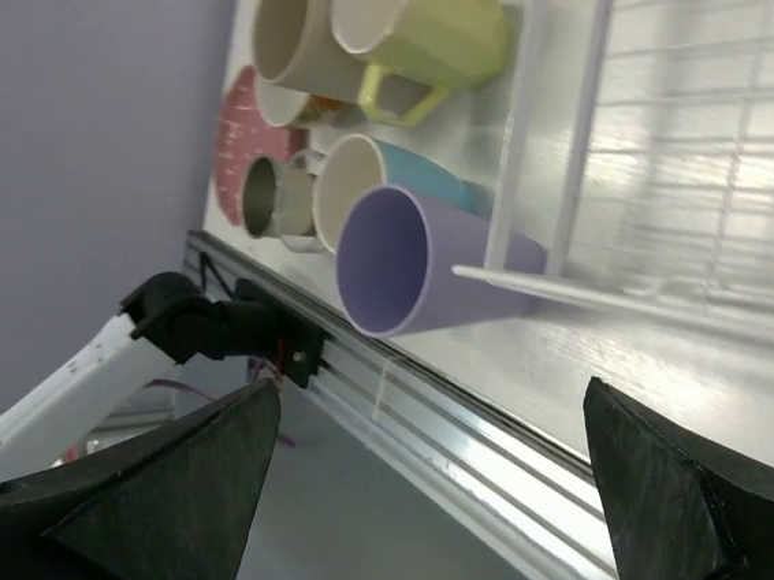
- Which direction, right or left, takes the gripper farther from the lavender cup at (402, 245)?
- Right
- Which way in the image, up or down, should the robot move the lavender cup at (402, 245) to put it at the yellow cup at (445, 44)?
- Up
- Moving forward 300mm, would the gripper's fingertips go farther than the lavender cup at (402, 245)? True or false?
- True
